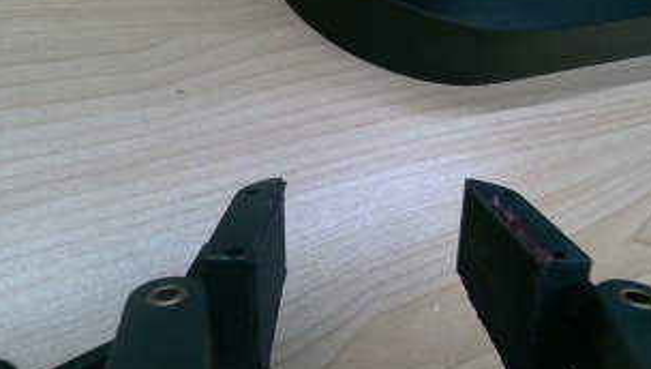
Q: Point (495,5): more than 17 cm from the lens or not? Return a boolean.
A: True
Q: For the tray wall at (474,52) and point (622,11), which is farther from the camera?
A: Point (622,11)
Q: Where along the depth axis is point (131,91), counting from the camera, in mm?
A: Approx. 158 mm
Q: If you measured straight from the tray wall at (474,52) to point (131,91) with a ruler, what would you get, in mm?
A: Approx. 125 mm
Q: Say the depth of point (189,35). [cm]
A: Approx. 17.7 cm
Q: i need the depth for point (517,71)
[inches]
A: Approx. 7.8 in
